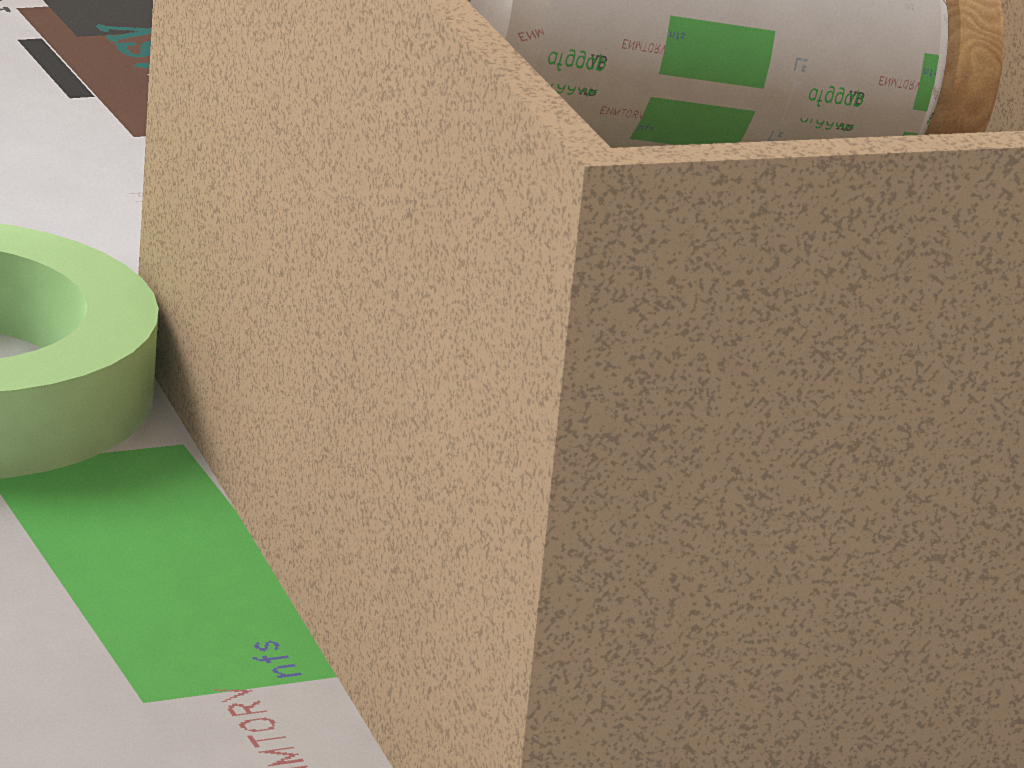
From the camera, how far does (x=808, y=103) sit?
0.857 meters

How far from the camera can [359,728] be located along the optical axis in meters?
0.843

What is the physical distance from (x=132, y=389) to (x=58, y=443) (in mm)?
28

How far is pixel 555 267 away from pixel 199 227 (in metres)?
0.253

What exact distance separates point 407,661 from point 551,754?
71mm

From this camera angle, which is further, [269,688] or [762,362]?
[269,688]

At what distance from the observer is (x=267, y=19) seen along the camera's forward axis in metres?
0.884

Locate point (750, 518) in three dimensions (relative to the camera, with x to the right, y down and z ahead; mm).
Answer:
(47, 26, 743)

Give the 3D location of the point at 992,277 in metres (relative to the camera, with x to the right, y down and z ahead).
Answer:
(0.094, -0.021, 0.738)

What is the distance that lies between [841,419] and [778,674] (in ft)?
0.186

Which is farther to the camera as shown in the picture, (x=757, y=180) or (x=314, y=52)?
(x=314, y=52)

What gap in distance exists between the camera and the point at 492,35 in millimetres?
759

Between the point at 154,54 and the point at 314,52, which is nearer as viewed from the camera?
the point at 314,52

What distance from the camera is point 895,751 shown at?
0.780 metres

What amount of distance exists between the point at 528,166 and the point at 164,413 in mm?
278

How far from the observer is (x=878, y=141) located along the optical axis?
0.723 meters

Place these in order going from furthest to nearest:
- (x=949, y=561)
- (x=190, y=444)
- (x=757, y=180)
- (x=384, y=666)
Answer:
(x=190, y=444) → (x=384, y=666) → (x=949, y=561) → (x=757, y=180)

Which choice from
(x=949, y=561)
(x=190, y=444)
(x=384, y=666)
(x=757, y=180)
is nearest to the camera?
(x=757, y=180)

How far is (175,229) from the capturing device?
0.973 meters

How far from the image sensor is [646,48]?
0.836m

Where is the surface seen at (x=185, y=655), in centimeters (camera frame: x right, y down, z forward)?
(-7.5, 6.2, 86.6)

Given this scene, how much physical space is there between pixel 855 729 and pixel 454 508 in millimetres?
94

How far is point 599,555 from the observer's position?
734mm
